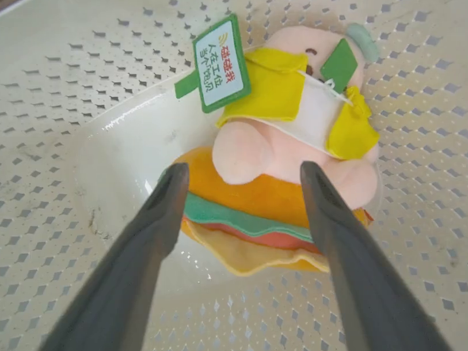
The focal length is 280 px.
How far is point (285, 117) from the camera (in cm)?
16.2
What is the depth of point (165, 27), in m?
0.150
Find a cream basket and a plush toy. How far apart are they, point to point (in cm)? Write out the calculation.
Cream basket: pixel (1, 202), depth ≈ 17.9 cm
Plush toy: pixel (297, 122), depth ≈ 16.6 cm
Gap across the image ≈ 19.7 cm
Depth gap = 17.9 - 16.6 = 1.3 cm
Straight-line distance = √(gap across the image² + depth gap²) = √(19.7² + 1.3²) = 19.7 cm
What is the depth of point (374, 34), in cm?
16.6
